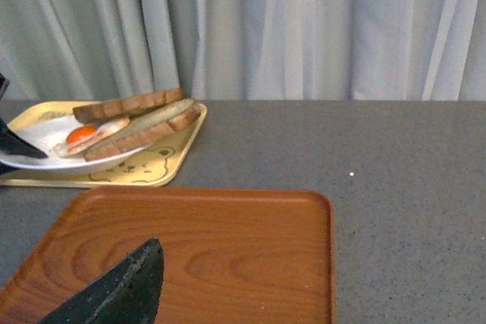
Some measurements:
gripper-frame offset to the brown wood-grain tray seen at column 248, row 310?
Left by 54 millimeters, then down by 226 millimeters, then forward by 171 millimeters.
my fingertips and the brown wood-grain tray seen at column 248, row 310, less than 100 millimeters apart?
No.
